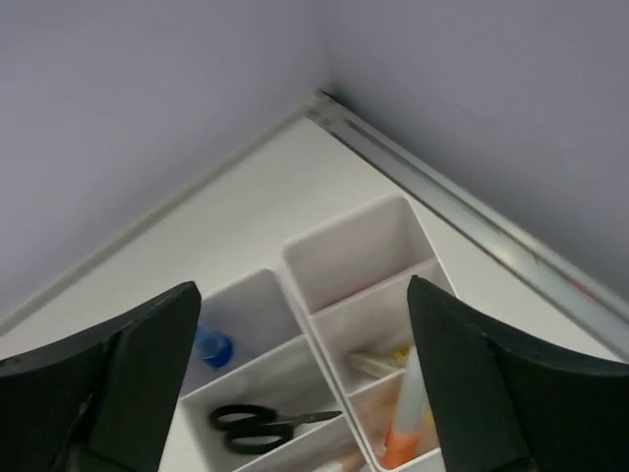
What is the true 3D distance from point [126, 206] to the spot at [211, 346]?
Around 319 mm.
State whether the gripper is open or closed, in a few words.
The gripper is open.
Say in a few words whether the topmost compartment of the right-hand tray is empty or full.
It is empty.
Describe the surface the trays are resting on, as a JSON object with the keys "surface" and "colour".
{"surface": "flat tabletop", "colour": "white"}
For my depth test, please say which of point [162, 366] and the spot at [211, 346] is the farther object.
The spot at [211, 346].
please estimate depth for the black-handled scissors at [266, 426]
Around 258 mm.
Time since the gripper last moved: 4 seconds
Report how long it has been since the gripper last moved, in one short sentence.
The gripper last moved 4 seconds ago.
